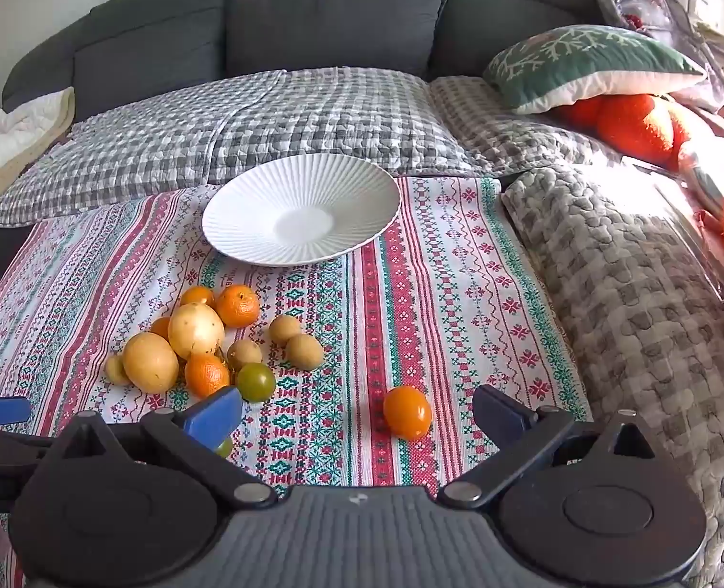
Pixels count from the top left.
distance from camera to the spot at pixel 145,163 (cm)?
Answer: Approximately 44 cm
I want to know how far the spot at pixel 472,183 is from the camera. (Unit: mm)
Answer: Approximately 393 mm
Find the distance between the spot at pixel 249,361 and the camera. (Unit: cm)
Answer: Approximately 25 cm
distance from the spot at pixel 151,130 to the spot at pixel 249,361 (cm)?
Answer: Approximately 52 cm
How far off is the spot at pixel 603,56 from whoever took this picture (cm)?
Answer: Approximately 34 cm
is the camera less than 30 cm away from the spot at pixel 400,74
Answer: Nope
